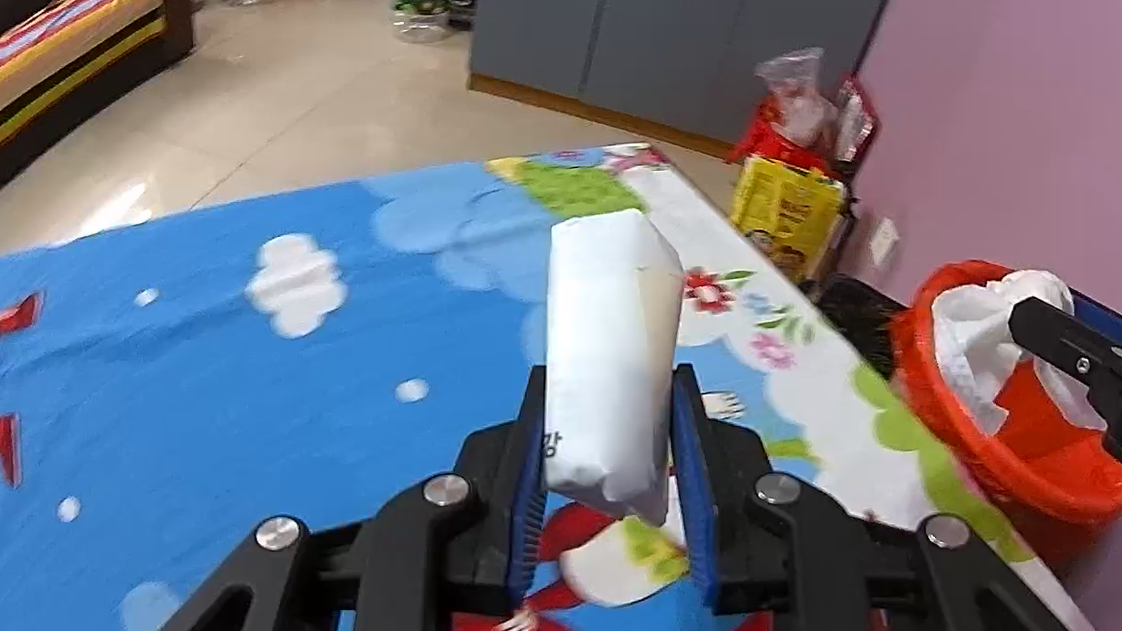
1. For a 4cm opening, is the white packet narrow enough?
Yes.
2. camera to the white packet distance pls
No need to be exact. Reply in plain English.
Seen from the camera, the white packet lies at a depth of 12cm.
